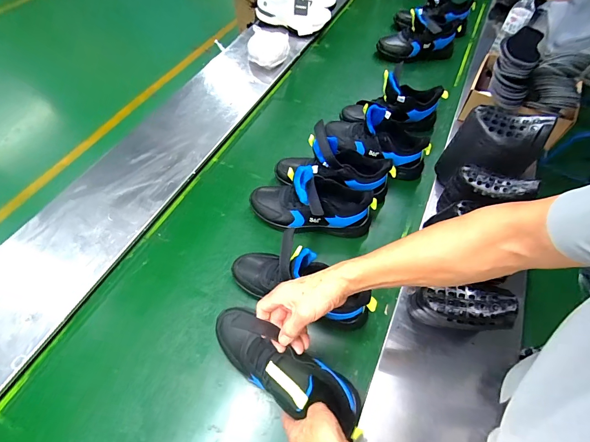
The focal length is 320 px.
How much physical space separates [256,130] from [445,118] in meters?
0.571

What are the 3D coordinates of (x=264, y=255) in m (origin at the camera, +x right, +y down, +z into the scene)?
(-0.065, 0.074, 0.683)

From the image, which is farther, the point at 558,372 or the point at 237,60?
the point at 237,60

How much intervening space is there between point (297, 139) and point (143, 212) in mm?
478

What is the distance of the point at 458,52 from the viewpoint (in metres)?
1.225

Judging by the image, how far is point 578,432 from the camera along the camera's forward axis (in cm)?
24.7

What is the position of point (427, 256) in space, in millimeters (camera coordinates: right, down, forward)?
(166, 44, 395)

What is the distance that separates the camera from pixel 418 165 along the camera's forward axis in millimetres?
833

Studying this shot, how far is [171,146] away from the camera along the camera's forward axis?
2.944 ft

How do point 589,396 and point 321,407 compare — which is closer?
point 589,396

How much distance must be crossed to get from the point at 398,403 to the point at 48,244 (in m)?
0.858

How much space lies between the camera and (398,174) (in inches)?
33.67

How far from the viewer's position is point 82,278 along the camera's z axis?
0.676 metres

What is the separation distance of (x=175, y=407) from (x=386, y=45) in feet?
4.156

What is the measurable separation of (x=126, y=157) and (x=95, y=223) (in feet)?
0.680

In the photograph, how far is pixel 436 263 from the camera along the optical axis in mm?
392

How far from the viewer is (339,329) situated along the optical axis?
2.126 feet

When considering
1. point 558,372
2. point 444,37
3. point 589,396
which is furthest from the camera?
point 444,37

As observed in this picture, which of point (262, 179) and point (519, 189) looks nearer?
point (519, 189)

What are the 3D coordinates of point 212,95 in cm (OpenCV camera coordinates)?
(-26.6, -40.9, 104.9)

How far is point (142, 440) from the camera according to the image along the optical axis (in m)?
0.535

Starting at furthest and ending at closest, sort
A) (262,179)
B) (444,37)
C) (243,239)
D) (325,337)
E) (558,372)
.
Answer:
(444,37), (262,179), (243,239), (325,337), (558,372)

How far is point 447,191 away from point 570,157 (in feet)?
5.722
